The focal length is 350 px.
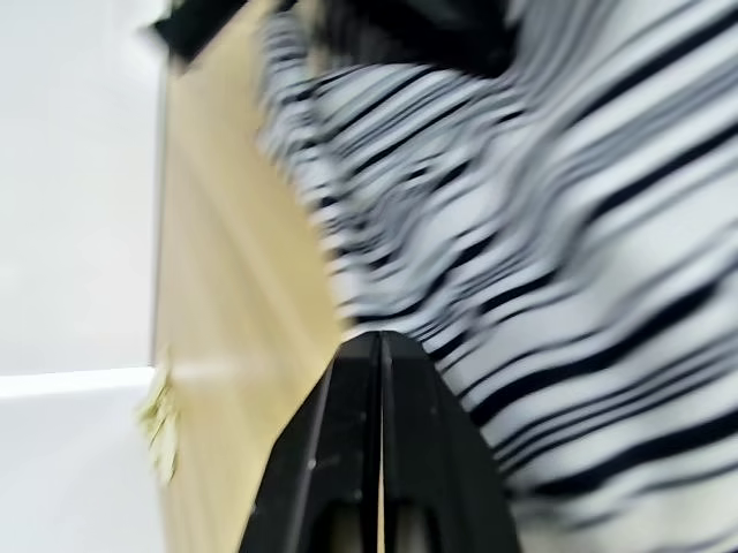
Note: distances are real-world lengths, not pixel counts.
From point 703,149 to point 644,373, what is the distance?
4.8cm

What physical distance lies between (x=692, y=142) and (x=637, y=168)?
1.1cm

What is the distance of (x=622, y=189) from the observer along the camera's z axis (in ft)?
0.27

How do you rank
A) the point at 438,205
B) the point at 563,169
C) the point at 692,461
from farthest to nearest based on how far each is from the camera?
the point at 438,205 → the point at 563,169 → the point at 692,461

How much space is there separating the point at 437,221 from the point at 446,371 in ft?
0.17

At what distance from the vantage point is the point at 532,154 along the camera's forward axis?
0.331ft

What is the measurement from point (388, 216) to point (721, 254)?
0.10 metres

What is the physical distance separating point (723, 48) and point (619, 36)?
23 mm

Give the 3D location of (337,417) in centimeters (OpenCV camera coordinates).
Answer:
(-0.7, 2.1, 6.3)

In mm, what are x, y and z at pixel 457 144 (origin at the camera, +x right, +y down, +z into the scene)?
(29, -55, 122)

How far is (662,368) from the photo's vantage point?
0.241 feet

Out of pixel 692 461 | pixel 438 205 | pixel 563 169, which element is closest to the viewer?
pixel 692 461

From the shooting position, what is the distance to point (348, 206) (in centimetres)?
15.6

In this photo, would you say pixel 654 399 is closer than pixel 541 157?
Yes

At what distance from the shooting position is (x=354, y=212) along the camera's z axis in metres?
0.15

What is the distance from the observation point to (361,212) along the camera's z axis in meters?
0.15

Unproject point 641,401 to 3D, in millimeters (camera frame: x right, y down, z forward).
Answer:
(58, 22, 75)

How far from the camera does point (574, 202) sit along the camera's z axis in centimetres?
9.1

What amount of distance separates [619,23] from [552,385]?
89mm

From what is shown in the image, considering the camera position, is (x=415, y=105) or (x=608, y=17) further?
(x=415, y=105)

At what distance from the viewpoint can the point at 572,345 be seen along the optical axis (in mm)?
85

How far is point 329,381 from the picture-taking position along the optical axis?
71mm
